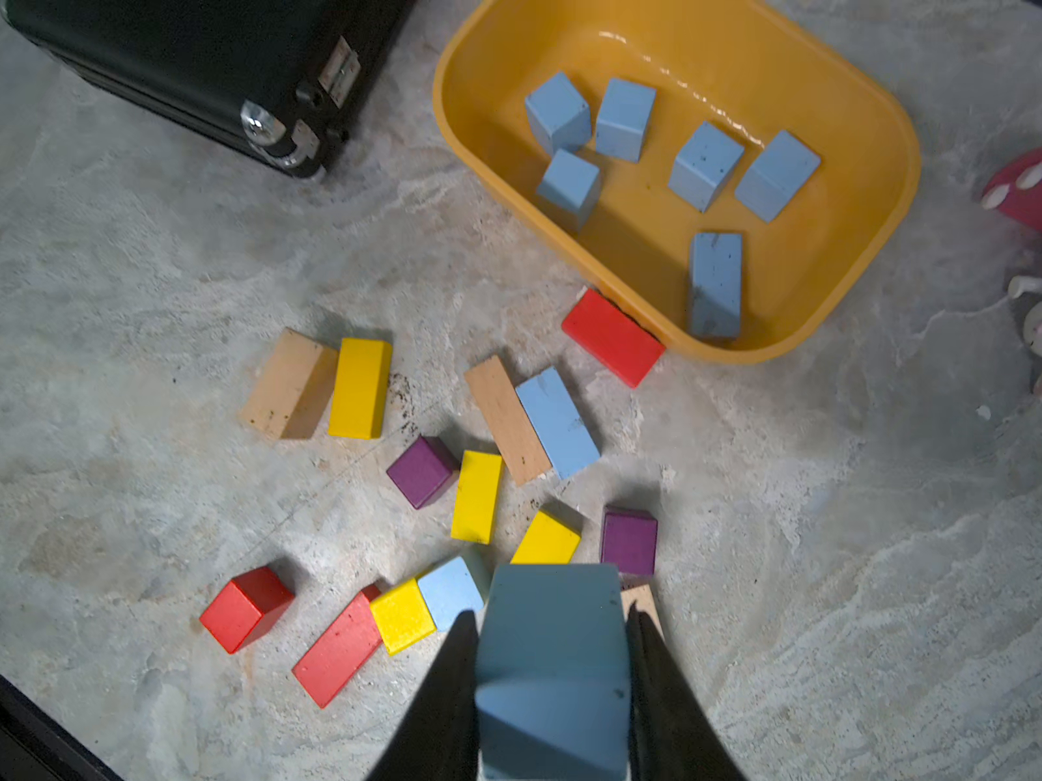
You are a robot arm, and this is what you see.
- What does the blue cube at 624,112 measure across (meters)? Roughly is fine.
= 0.03
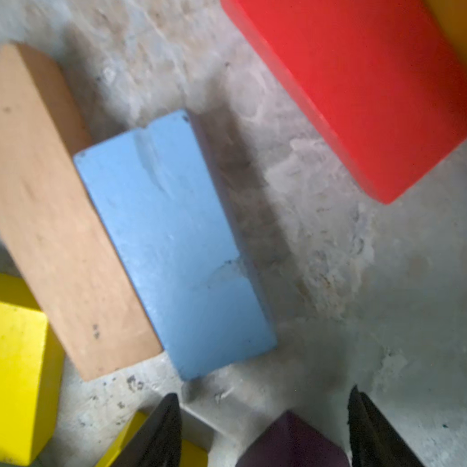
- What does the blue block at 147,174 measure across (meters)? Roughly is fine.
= 0.03
